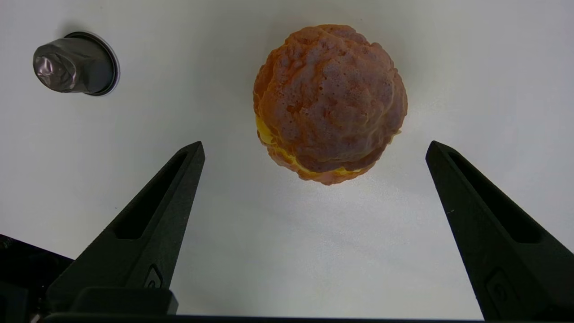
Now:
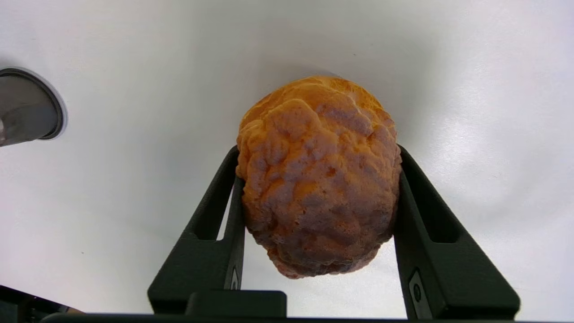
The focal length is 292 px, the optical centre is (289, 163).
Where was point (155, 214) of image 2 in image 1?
hidden
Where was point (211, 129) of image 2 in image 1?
[242, 84]
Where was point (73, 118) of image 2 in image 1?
[123, 76]
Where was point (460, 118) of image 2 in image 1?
[451, 71]
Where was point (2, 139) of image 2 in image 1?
[73, 85]
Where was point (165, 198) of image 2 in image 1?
hidden
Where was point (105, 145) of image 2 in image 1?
[149, 101]
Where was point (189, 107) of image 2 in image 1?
[225, 65]
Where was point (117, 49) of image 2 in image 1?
[168, 14]
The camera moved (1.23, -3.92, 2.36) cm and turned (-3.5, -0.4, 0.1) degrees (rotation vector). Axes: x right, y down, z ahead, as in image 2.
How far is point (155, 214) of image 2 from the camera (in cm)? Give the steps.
In image 1: hidden, so can't triangulate
Depth by eye ≈ 16.9 cm
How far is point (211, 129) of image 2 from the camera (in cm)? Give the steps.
In image 1: (242, 84)
Lens distortion: small
Without the rotation = (242, 84) rotated by (3.5, 0.4, -0.1) degrees = (243, 65)
Shift in y = 65 - 129 = -64 px
Pixels from centre = 65 - 163 = -98 px
Depth = (focal length · move down - pixels from centre · move ahead) / shift = (292 · (-3.92) - (-98) · 2.36) / (-64) = (-1144.64 - (-231.28)) / (-64) = -913.36 / (-64) = 14.3 cm
